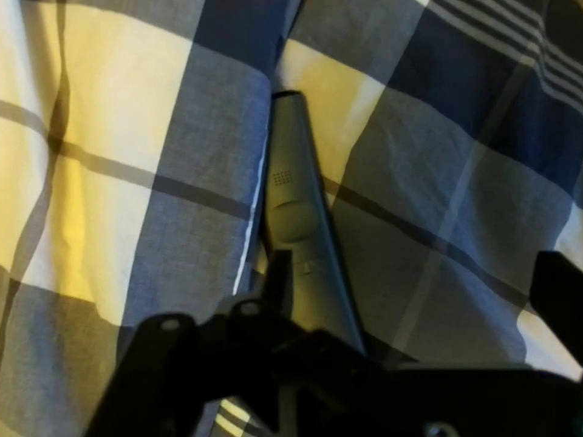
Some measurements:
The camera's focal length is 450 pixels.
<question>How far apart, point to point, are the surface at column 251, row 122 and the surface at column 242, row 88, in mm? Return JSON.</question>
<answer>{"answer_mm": 20}</answer>
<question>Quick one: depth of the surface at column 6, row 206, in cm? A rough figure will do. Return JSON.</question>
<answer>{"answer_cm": 25}</answer>
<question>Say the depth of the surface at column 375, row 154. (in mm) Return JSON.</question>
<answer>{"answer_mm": 289}</answer>
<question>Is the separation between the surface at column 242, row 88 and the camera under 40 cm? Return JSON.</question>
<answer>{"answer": true}</answer>
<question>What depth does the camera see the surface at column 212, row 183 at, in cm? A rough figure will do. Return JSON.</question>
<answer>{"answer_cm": 26}</answer>
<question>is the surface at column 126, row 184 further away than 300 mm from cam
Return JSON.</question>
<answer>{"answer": false}</answer>
